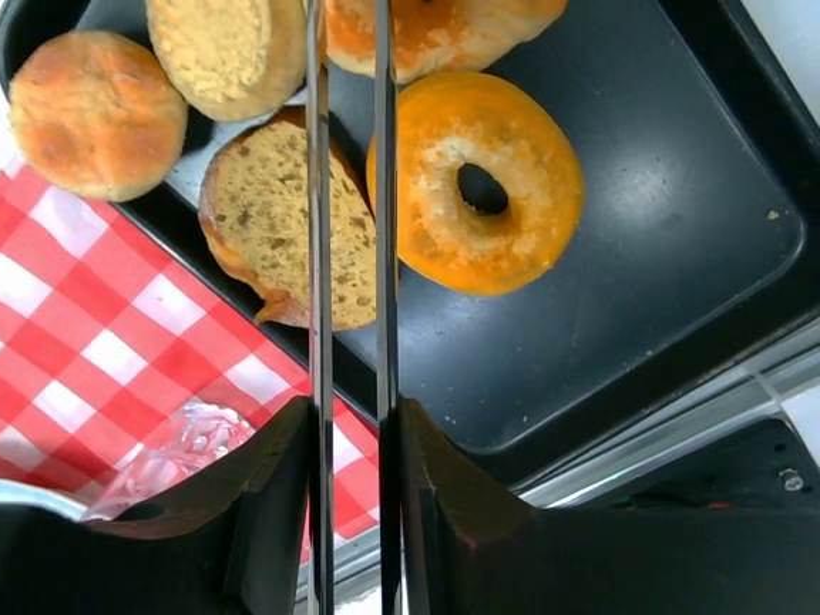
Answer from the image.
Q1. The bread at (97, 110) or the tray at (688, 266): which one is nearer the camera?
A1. It looks like the bread is nearer.

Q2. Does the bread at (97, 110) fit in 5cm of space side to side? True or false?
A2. False.

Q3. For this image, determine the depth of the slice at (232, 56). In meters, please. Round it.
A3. Looks like 0.21m.

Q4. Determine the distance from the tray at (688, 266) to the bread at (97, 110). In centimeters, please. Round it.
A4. Looks like 28cm.

